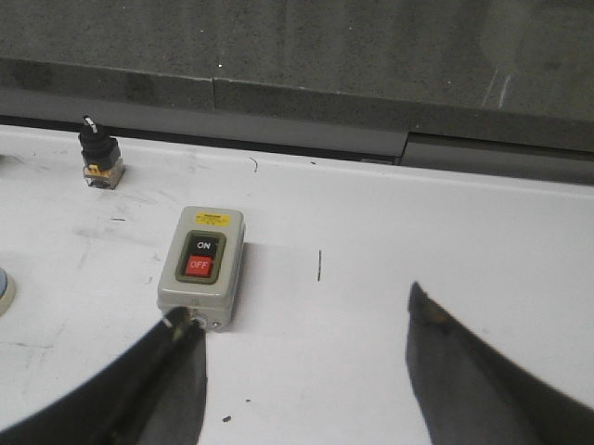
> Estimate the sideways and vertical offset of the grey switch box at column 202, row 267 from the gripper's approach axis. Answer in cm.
left 7.7 centimetres, down 9.8 centimetres
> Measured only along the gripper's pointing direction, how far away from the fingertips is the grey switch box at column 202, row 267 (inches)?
8.9 inches
